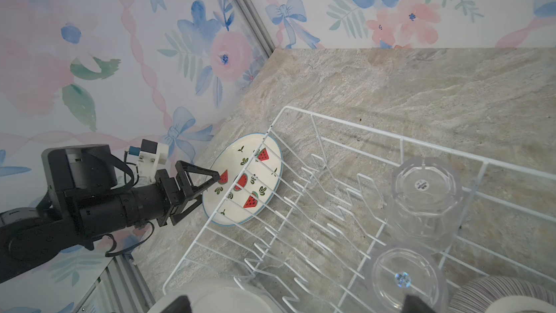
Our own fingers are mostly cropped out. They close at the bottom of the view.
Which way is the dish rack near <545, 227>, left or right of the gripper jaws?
That's right.
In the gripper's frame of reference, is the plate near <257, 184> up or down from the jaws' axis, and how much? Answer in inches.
For the arm to point straight at the plate near <257, 184>, its up/down shift in the gripper frame is 4.9 in down.
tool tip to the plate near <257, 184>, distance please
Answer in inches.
14.8 in, roughly.
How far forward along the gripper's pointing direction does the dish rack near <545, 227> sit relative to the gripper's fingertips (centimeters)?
The dish rack near <545, 227>: 14.5 cm.
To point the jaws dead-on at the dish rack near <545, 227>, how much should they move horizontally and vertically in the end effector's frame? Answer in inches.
It's 11.5 in to the right and 2.9 in down in the gripper's frame.
